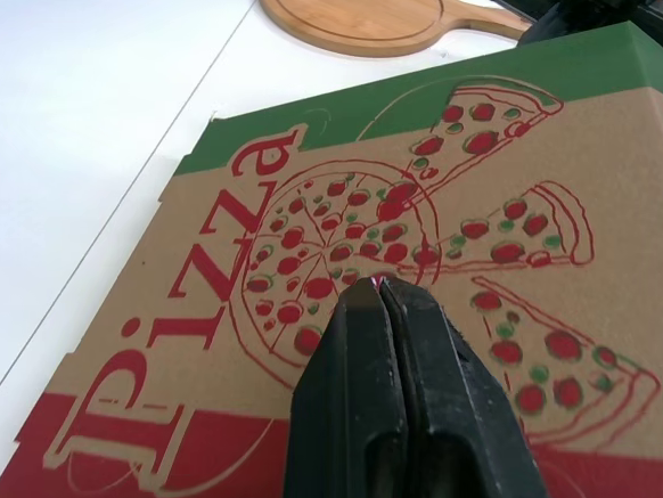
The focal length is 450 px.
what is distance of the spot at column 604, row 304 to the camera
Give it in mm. 99 millimetres
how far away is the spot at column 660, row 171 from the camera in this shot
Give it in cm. 11.5 centimetres
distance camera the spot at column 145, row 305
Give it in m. 0.175 metres
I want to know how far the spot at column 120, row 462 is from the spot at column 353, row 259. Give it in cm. 9.0 centimetres
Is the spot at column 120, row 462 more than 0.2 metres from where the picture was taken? no
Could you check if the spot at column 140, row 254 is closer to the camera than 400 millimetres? yes
